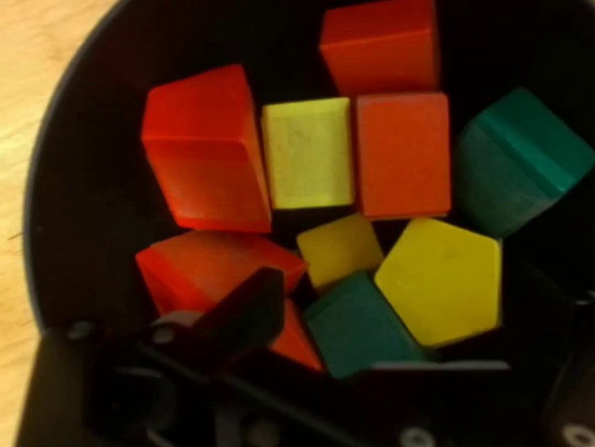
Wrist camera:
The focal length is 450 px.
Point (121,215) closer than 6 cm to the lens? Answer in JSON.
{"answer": false}

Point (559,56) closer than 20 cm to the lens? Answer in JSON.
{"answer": true}

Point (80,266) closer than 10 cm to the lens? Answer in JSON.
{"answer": false}

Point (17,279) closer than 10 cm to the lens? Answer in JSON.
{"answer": false}

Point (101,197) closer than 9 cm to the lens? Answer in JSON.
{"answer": false}

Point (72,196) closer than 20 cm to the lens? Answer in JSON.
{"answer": true}

